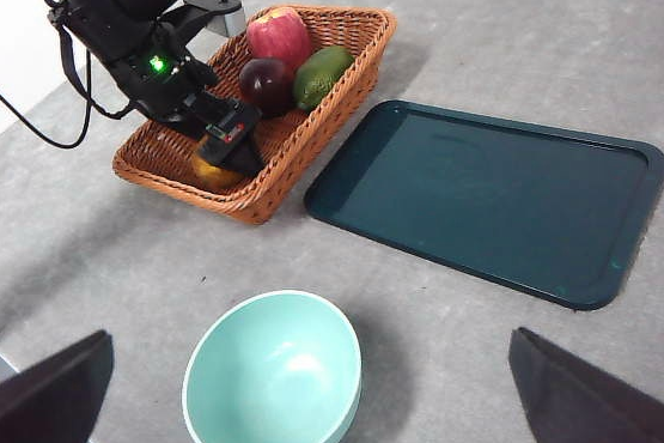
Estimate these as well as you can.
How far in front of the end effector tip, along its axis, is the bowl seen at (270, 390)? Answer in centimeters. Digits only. 20.9
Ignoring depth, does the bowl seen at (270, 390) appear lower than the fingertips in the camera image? yes
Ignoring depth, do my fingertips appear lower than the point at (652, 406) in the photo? no
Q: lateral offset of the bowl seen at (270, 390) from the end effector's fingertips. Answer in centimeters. left by 2.9
